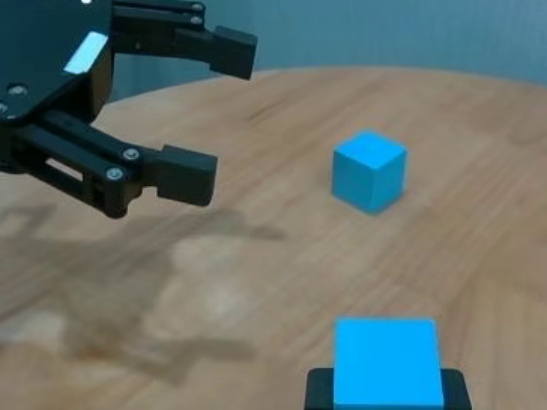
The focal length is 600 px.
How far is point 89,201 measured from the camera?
0.656ft

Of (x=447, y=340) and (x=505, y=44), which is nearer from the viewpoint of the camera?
(x=447, y=340)

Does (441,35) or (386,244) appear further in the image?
(441,35)

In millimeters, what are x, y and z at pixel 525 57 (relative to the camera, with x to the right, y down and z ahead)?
(222, -130, 505)

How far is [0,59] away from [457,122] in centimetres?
29.9

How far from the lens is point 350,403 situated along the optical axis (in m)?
0.144

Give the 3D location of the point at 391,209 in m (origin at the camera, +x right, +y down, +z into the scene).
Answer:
(0.067, 0.003, 0.331)

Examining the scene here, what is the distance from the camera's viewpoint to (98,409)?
232 millimetres

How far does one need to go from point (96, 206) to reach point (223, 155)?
0.184m

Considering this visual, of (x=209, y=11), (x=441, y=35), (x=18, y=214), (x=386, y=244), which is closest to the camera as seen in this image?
(x=386, y=244)

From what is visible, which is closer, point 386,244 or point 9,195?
point 386,244

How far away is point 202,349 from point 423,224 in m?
0.139

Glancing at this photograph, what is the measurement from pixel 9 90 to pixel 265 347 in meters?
0.136

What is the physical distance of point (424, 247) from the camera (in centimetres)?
30.5

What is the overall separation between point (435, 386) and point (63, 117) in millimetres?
143

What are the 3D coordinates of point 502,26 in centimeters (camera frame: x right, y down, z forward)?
(20.4, -16.0, 51.3)

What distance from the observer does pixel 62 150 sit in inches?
7.62

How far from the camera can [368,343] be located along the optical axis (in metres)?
0.158

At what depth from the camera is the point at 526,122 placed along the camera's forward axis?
1.358 feet

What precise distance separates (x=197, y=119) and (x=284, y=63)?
1.401 feet

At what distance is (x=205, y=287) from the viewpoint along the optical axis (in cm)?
28.5

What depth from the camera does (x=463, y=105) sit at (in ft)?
1.424

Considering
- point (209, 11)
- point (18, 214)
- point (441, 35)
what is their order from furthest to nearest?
point (209, 11) → point (441, 35) → point (18, 214)
